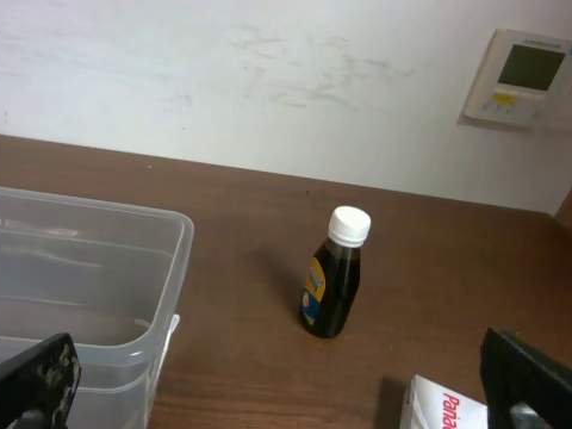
The range from the camera to the surface at [565, 190] is 719 mm.
Seen from the camera, the surface at [178, 55] lies at a depth of 544 mm.
As the crow flies, the surface at [427, 87] to the surface at [514, 213] is 289 mm.
Measured point to point, the surface at [565, 190] and the surface at [448, 101] are 300 mm apart.
The depth of the surface at [427, 87] is 602 mm.
For the surface at [514, 213] versus the surface at [215, 410], closer to the camera is the surface at [215, 410].
